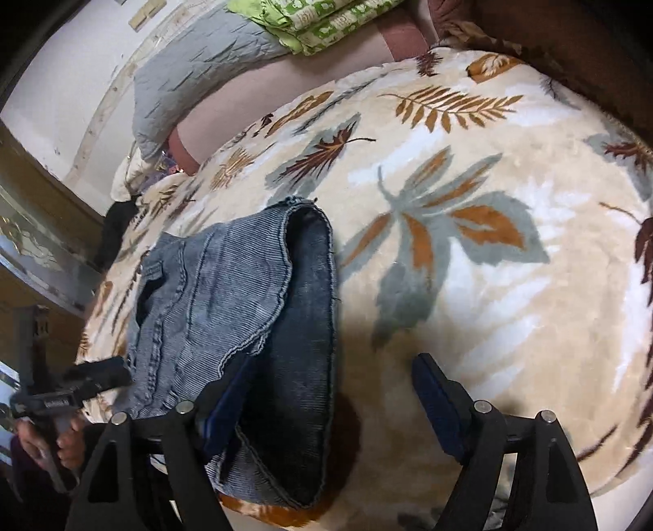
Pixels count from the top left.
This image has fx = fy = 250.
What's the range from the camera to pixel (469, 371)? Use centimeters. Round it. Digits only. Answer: 10
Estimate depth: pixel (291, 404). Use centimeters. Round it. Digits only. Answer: 12
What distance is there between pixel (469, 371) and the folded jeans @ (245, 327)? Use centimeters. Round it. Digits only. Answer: 12
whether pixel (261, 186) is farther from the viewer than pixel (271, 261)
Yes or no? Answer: yes
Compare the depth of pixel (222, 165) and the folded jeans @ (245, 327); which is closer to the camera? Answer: folded jeans @ (245, 327)
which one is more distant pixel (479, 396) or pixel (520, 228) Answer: pixel (520, 228)
